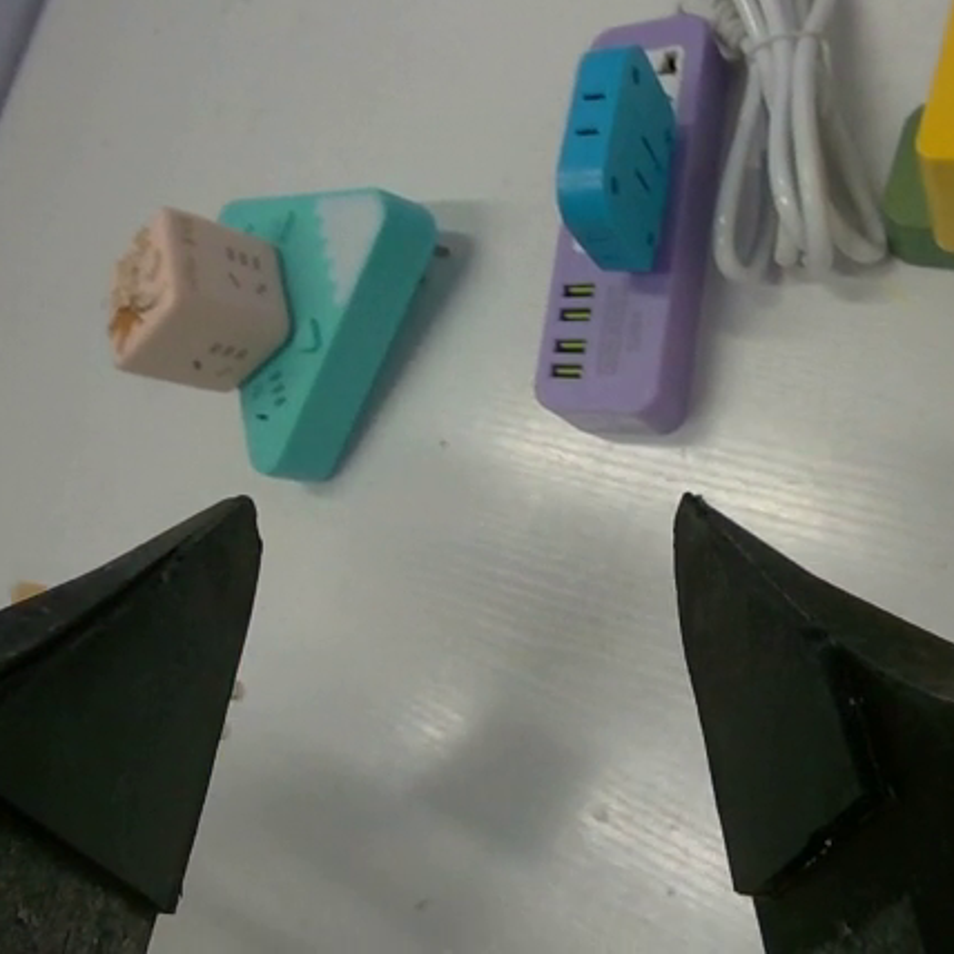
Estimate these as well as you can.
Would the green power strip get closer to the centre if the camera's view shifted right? Yes.
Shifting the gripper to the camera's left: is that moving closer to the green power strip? No.
